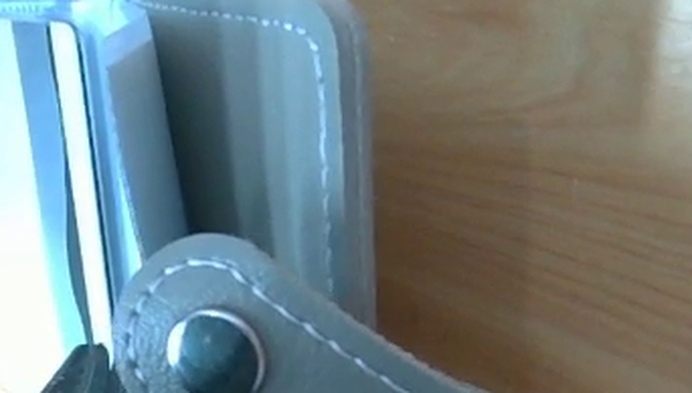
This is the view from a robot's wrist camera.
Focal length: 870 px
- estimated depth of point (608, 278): 10.8 centimetres
